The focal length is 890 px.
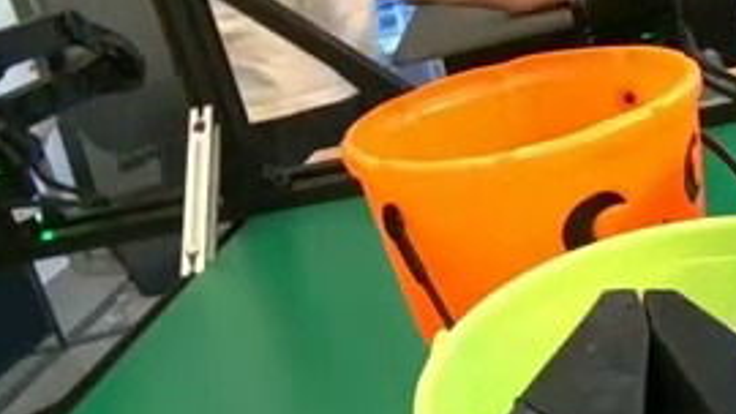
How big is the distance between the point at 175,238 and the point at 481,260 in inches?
18.50

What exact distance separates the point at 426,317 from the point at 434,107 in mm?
116

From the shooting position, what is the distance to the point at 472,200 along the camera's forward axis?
0.358 m

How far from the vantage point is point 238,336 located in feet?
1.957

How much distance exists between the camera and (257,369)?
1.780 feet

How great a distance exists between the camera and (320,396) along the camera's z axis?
19.34 inches

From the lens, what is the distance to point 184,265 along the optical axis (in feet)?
2.413

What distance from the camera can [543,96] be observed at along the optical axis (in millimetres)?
476

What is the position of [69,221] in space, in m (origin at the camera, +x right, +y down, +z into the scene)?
(-0.248, 0.012, 0.836)

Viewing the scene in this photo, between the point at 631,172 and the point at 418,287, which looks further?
the point at 418,287

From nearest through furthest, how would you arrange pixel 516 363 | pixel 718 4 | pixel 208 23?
pixel 516 363 → pixel 208 23 → pixel 718 4

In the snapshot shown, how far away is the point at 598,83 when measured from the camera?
45.9cm

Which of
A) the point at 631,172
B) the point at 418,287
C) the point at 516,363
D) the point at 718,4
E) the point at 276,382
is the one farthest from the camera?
the point at 718,4

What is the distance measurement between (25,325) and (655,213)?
2.995 meters

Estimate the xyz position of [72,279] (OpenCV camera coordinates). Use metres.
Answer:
(-0.967, 0.240, 3.291)

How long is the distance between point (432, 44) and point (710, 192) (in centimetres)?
55.3

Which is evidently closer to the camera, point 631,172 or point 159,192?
point 631,172

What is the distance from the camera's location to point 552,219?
0.357 m

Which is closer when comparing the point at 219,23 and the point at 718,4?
the point at 219,23

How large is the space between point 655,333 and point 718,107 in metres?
0.679

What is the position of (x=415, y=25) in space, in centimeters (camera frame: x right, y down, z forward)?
(6.4, -23.4, 115.0)

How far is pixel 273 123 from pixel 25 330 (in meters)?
2.455

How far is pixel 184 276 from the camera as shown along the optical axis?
28.47 inches
